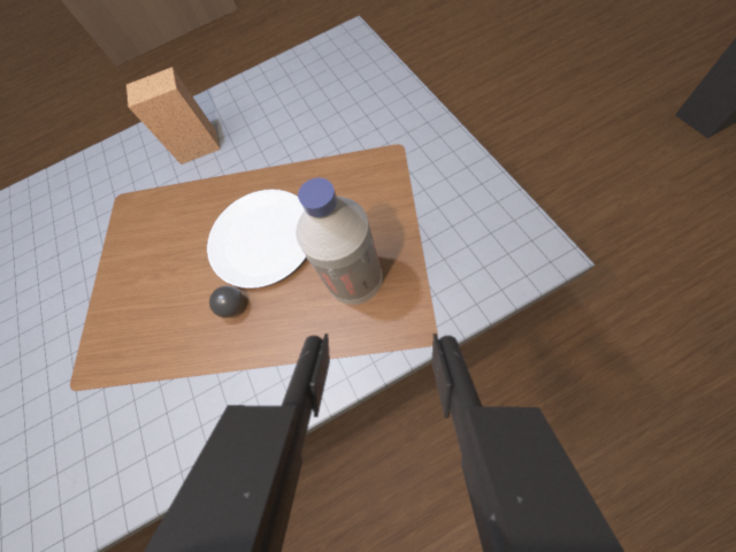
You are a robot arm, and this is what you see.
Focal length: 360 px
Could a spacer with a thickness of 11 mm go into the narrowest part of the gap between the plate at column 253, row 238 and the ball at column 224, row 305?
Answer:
No.
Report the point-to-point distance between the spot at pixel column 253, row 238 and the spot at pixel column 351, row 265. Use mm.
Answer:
210 mm.
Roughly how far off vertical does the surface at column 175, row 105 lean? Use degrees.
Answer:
0 degrees.
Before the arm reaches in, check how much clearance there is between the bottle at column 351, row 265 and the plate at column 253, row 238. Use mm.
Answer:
33 mm.
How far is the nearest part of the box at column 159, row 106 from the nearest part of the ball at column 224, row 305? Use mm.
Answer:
255 mm.
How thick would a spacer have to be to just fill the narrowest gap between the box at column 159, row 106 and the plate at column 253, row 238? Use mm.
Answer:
124 mm.
